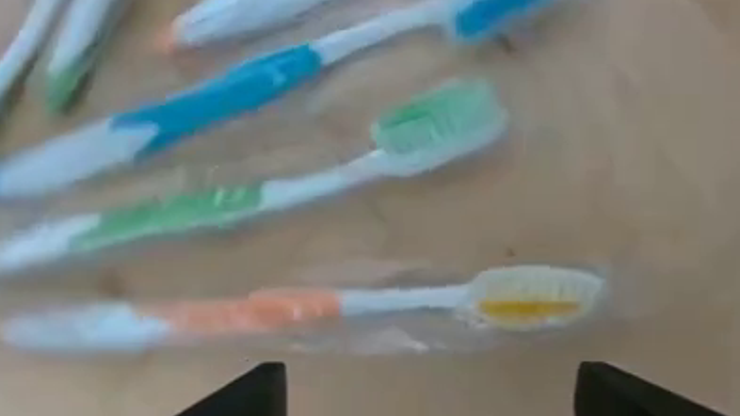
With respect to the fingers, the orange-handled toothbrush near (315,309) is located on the left.
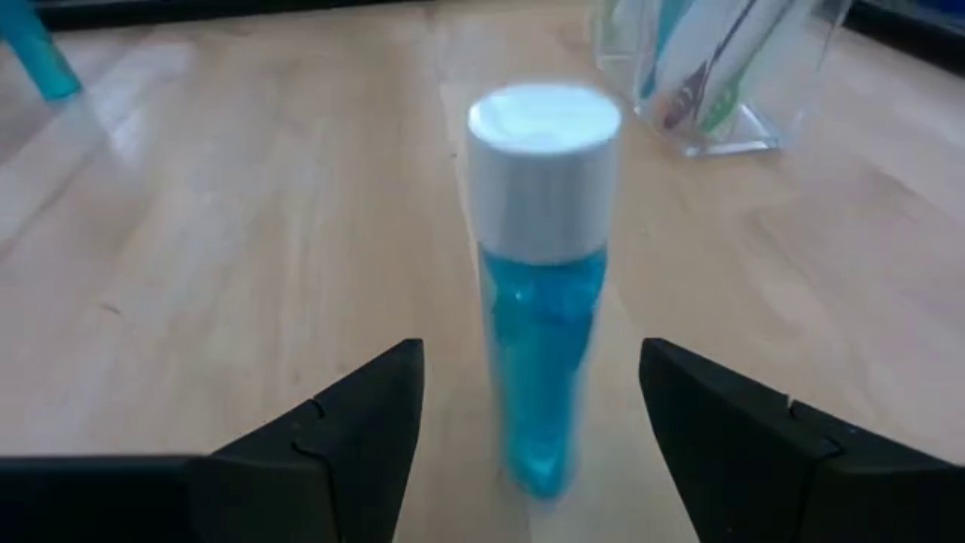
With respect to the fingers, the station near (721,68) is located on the right.
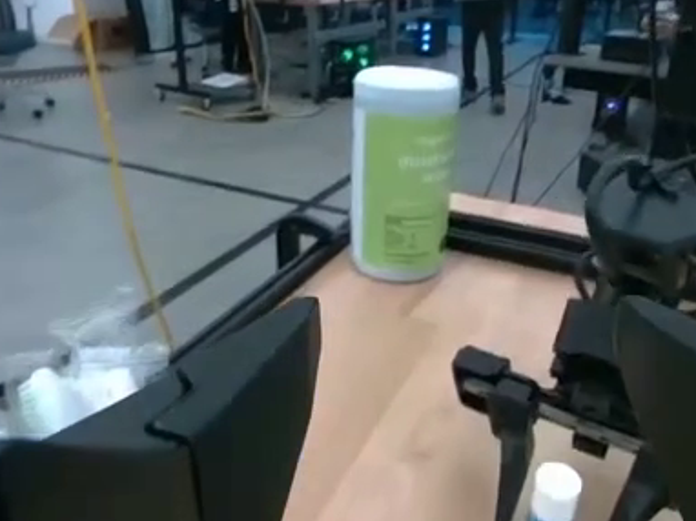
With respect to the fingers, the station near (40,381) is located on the left.
